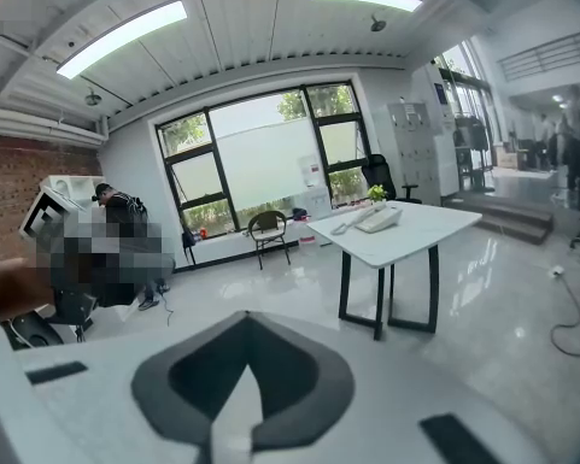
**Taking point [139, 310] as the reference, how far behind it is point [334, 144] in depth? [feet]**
4.7 ft.

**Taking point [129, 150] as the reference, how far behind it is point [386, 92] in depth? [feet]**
2.1 ft.

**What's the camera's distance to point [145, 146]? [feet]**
6.9 ft.

